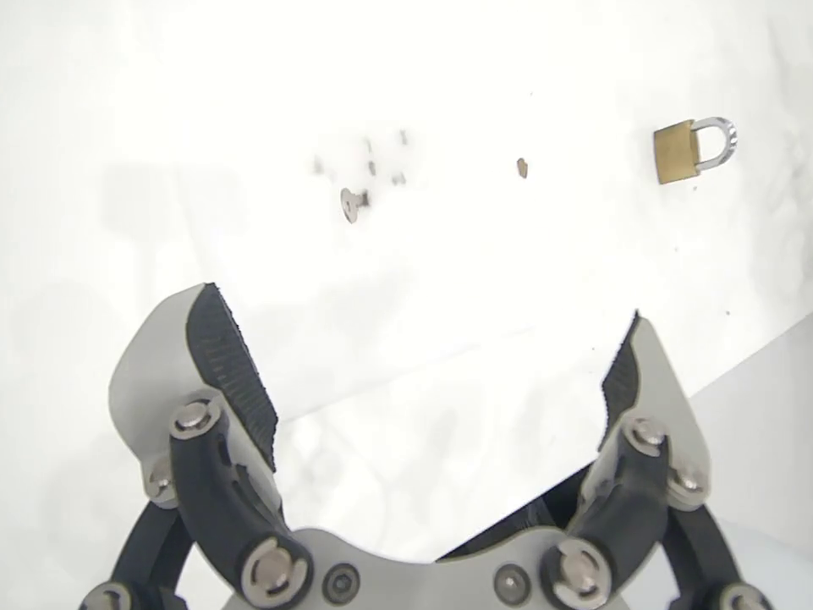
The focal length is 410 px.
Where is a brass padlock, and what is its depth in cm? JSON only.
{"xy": [679, 161], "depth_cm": 32.1}
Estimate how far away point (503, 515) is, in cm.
30.2
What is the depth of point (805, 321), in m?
1.545
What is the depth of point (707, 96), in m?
0.358
